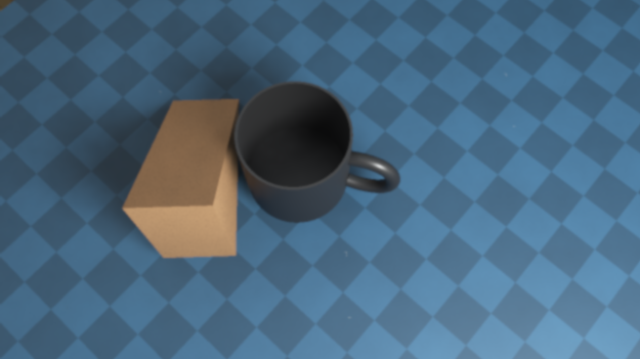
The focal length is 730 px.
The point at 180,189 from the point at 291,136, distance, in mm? 135 millimeters
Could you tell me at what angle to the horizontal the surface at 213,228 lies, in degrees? 90°
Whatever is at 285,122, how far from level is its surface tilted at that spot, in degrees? 89°
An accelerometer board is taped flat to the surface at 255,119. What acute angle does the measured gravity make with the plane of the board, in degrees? 1°
